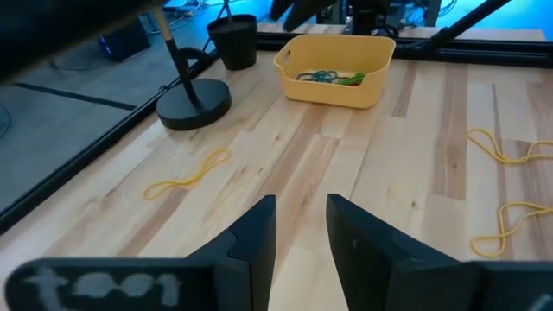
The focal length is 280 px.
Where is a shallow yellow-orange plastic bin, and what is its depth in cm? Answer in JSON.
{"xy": [352, 54], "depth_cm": 57.1}
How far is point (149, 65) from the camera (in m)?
3.025
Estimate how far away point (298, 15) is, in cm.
30.9
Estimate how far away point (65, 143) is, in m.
2.136
